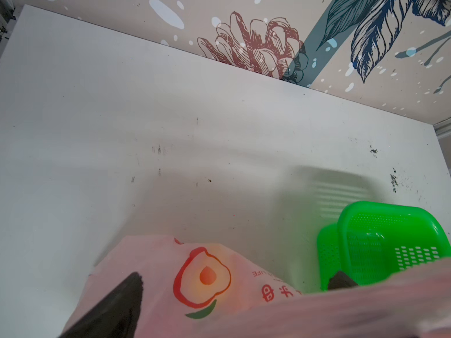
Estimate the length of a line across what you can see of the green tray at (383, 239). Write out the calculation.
Actual span ~ 24.1 cm
Edges: (319, 258), (434, 218)
Span in the image = sqrt((434 - 319)**2 + (258 - 218)**2) = 122 px
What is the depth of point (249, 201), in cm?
36.3
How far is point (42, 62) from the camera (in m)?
0.31
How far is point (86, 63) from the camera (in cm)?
33.3
